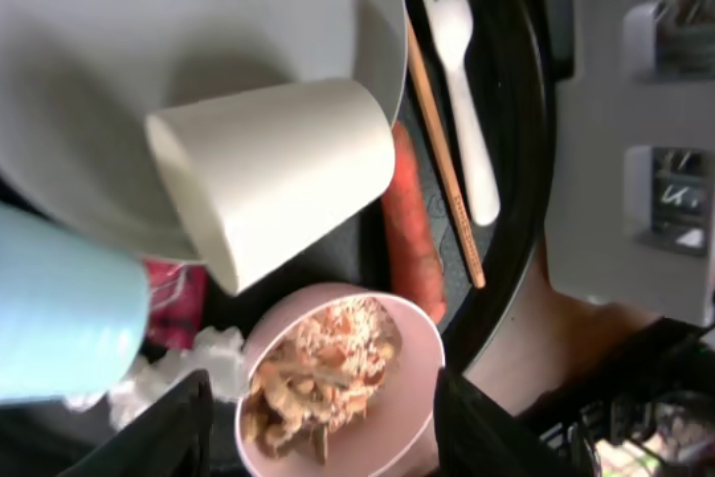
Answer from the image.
### If the wrist camera were rolled a full turn about its viewing axis before the shot, which side of the light blue cup seen at [27, 298] would the white tissue seen at [215, 357] appear on, left or right?
right

### Is the white tissue seen at [215, 357] less or more of a hazard to an arm working on the left side of the view than to one on the right?
more

